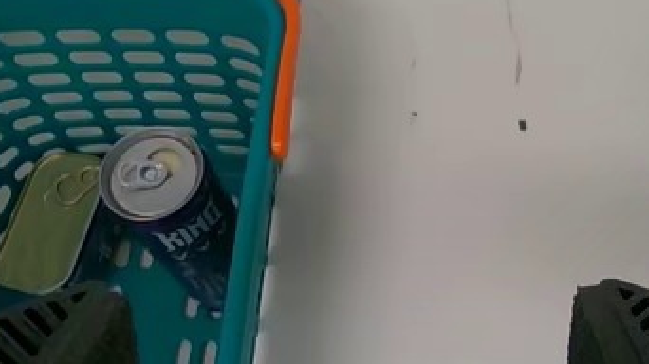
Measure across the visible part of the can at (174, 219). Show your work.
Actual span ≈ 4.9 cm
Opposite edges: (149, 244), (217, 178)
Apparent span = √((217 − 149)² + (244 − 178)²) = 95 px
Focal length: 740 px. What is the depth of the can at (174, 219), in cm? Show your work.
Depth = focal length × actual span ÷ apparent span = 740 × 4.9 ÷ 95 = 38.2 cm
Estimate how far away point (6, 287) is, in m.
0.475
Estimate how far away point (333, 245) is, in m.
0.375
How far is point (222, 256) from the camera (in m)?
0.426
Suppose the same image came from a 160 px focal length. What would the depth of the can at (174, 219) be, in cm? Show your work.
Depth = focal length × actual span ÷ apparent span = 160 × 4.9 ÷ 95 = 8.3 cm
